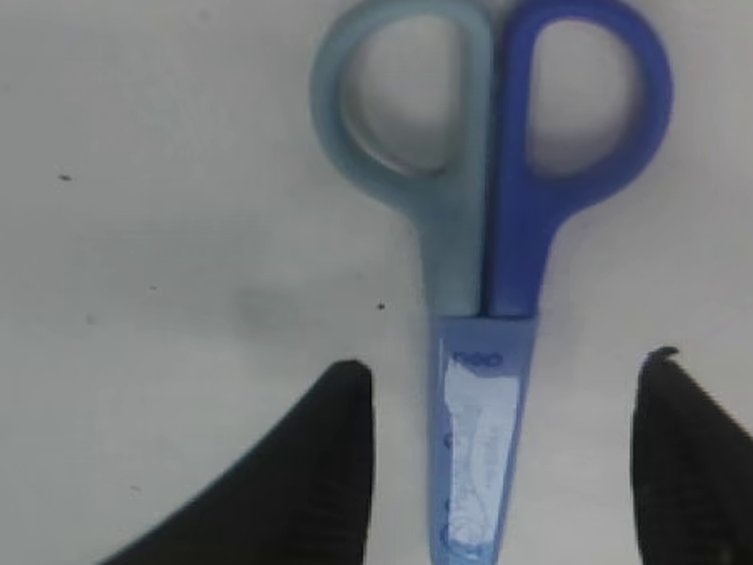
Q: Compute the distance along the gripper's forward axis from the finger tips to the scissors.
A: 1.9 centimetres ahead.
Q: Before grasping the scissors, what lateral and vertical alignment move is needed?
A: I'd say 0.3 centimetres to the left and 2.5 centimetres up.
